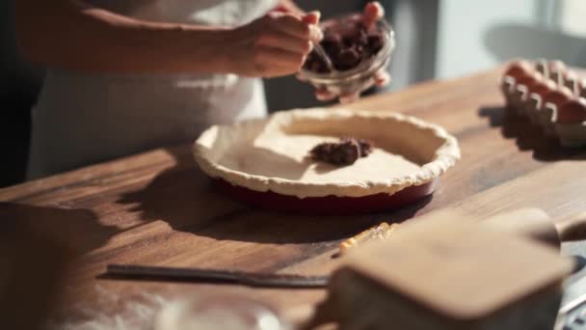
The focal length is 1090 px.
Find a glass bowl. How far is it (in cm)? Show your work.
Location: (358, 72)
Edges: (321, 88), (393, 32)
Span in pixels = √((393 − 321)² + (88 − 32)²) = 91 px
True span ≈ 12.0 cm
Depth = focal length × true span ÷ span in pixels = 1090 × 12.0 ÷ 91 = 143.7 cm
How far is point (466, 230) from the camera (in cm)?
94.3
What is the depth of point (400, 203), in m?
1.29
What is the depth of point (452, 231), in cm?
94.1
